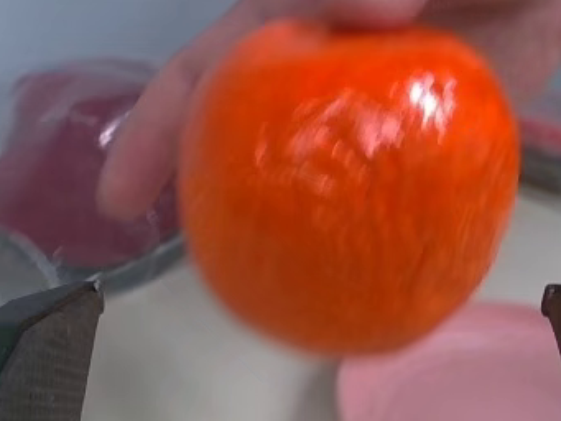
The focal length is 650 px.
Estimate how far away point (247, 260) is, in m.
0.10
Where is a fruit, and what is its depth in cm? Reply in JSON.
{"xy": [351, 161], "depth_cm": 9.3}
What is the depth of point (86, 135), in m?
0.41
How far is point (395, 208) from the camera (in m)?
0.09
